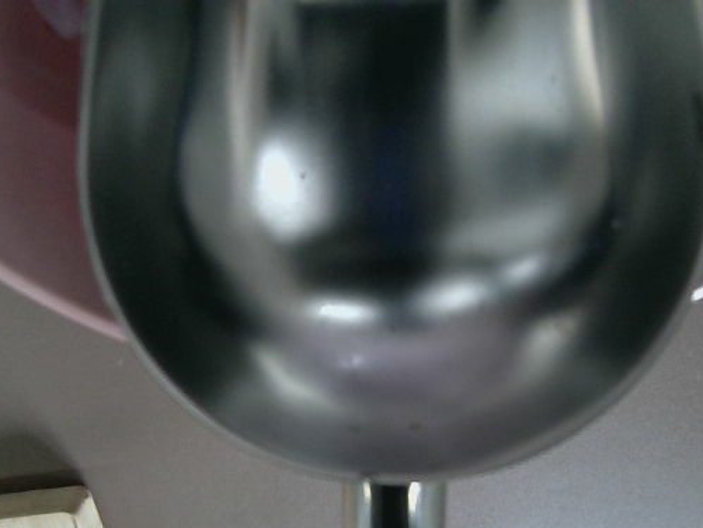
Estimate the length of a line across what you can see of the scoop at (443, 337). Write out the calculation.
True size ≈ 9.7 cm
Endpoints: (134, 337), (663, 337)
Size in pixels = 663 − 134 = 529 px
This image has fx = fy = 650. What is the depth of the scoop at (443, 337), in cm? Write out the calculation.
Distance from the camera = focal length × true size ÷ size in pixels = 650 × 9.7 ÷ 529 = 11.9 cm
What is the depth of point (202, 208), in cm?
11.0
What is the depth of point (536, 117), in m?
0.111
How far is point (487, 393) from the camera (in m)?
0.117
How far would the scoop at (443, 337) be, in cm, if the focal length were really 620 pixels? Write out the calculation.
Distance from the camera = focal length × true size ÷ size in pixels = 620 × 9.7 ÷ 529 = 11.4 cm
